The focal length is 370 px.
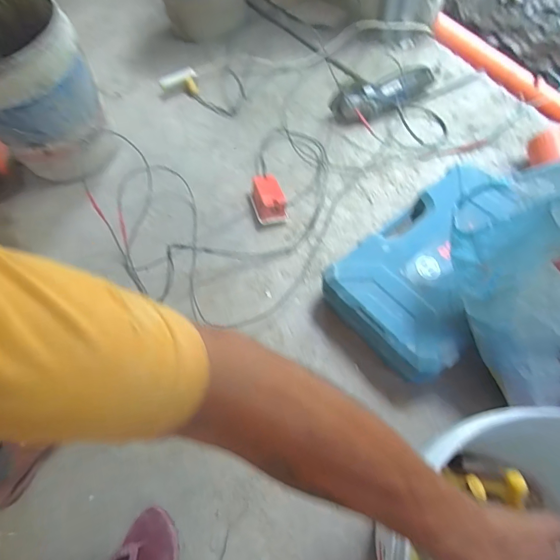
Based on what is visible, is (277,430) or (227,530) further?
(227,530)

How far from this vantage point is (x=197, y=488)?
2.103 ft

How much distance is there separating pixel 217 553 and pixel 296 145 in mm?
901

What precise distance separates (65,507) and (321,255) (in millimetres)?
676

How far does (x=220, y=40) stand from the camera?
129.3 centimetres

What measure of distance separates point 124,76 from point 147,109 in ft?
0.645

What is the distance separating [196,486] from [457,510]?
526mm

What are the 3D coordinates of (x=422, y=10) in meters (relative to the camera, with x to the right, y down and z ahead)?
(0.418, -0.793, 1.087)

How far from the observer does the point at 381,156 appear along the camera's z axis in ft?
3.039

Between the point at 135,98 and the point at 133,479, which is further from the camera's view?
the point at 135,98

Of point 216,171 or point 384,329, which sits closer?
point 384,329

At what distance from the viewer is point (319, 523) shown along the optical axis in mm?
594

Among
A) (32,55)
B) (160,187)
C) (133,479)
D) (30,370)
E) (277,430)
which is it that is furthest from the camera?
(160,187)

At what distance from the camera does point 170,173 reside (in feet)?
3.008

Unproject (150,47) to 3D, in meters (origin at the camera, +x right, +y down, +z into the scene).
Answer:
(-0.490, -0.876, 1.394)

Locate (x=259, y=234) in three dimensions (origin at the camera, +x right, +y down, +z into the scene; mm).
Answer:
(-49, -105, 861)

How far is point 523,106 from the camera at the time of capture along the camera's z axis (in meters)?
0.929

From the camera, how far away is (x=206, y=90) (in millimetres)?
1127

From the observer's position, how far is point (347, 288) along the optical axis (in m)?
0.661

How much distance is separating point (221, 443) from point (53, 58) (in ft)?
2.998

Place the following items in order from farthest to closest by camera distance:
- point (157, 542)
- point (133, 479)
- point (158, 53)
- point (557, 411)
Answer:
1. point (158, 53)
2. point (133, 479)
3. point (157, 542)
4. point (557, 411)

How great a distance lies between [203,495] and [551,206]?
67.9 centimetres

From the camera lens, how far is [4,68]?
0.727 metres
